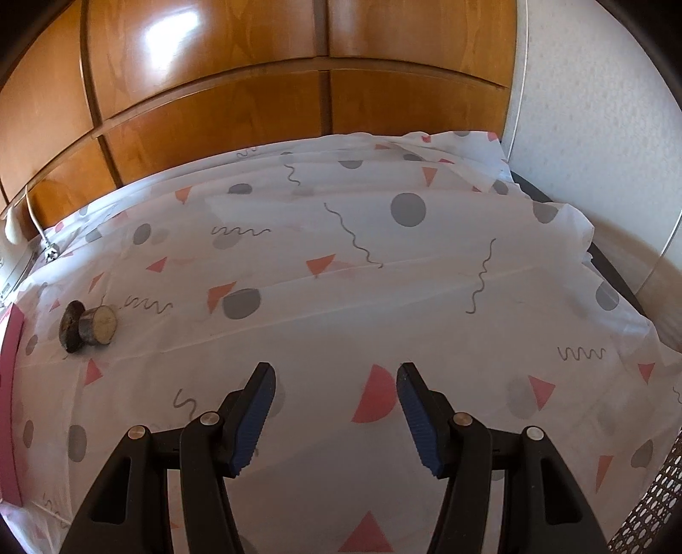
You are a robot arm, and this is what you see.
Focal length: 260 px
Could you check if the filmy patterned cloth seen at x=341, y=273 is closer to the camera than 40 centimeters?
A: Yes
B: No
A: Yes
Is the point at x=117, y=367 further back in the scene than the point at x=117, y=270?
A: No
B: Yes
A: No
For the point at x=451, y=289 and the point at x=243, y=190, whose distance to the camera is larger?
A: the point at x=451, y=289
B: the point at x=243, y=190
B: the point at x=243, y=190
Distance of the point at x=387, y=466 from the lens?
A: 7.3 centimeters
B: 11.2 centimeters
B: 11.2 centimeters
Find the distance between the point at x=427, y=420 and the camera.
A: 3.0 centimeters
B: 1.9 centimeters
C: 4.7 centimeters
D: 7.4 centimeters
D: 7.4 centimeters
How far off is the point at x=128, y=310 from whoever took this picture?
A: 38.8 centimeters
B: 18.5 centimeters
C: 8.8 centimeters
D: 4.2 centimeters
B: 18.5 centimeters
